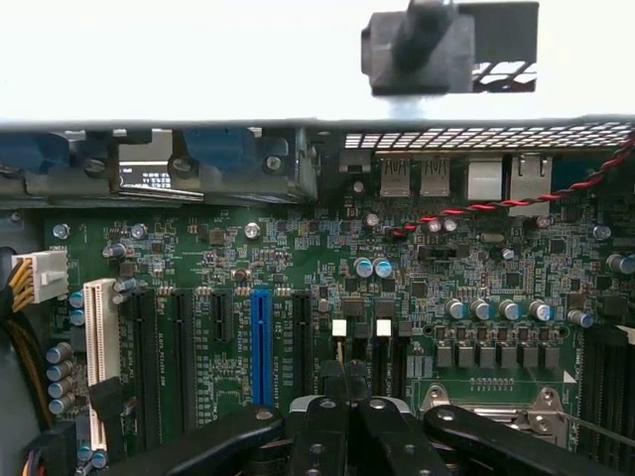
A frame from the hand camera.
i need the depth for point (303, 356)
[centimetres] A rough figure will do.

20 cm

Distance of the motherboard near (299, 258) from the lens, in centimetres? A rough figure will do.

20 cm

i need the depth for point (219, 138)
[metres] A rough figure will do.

0.07 m

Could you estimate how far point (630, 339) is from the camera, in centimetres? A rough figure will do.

18 cm

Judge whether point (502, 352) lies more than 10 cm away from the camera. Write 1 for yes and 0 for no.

1

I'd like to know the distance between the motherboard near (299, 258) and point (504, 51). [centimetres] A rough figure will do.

16 cm

